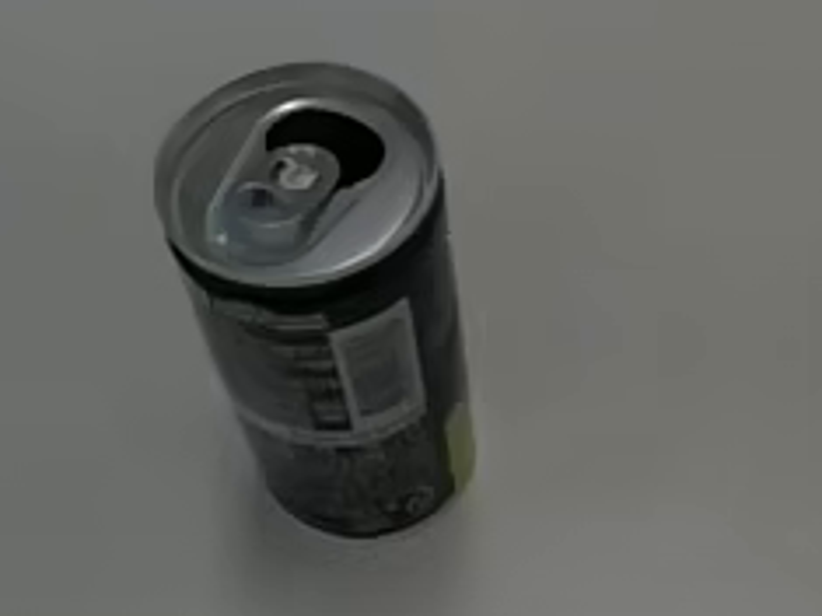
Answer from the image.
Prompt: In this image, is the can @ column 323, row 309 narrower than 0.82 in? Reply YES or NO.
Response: NO.

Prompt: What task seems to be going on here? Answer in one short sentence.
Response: No action is visible, but the camera may be viewing the drink container so that it can be picked up.

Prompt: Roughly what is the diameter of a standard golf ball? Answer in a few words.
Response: About 43 millimetres

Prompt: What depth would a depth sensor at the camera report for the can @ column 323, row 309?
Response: I'd estimate 9.5 in.

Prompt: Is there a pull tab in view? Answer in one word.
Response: Yes

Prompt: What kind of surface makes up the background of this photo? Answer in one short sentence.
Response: It is a plain, smooth grey surface.

